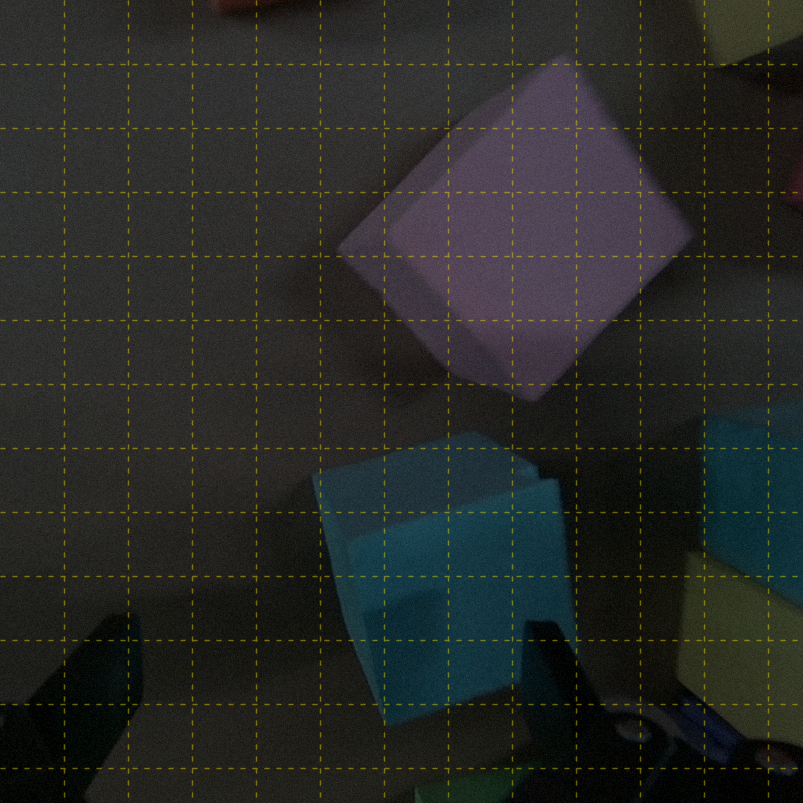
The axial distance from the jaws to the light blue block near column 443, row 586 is 14 mm.
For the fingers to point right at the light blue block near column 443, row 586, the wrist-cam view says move up.
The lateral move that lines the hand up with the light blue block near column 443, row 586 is 30 mm right.
